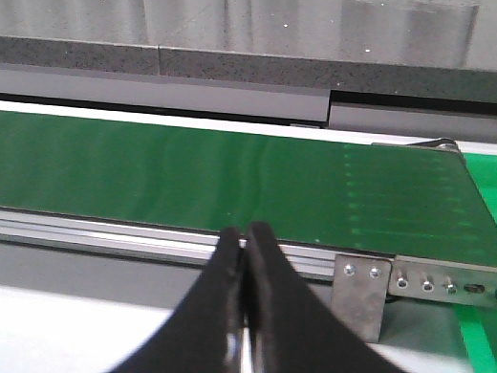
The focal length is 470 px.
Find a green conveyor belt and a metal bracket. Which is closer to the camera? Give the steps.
Green conveyor belt: at (389, 200), depth ≈ 34.3 cm
Metal bracket: at (361, 276), depth ≈ 29.5 cm
Compare the depths: 29.5 < 34.3
Closer to the camera: metal bracket
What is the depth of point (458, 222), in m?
0.322
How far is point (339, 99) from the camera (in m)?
0.609
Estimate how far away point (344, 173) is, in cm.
37.7
